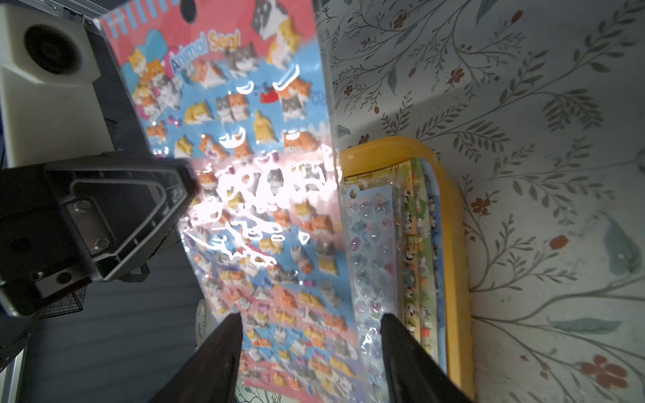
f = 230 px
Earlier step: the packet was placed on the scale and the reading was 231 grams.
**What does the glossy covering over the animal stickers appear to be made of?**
Clear plastic.

**Could you work out the distance between the surface at [127, 261] and the printed cats at pixel [244, 139]? Measure in mm. Roughly is fine.**
Roughly 94mm.

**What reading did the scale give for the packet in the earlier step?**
The scale gave a reading of 231 grams.

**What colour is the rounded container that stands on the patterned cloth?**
The rounded container is yellow.

**What is the range offset of the surface at [169, 223] behind the printed cats at pixel [244, 139]? Measure in mm. Roughly is fine.**
It's 28mm farther away.

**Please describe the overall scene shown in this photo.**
A robotic gripper is near a shiny sheet covered with small animal stickers, which fills much of the view. Behind it, a container holding further decorated sheets rests on a cloth patterned with leaves and flowers. A dark grey area lies along the left side.

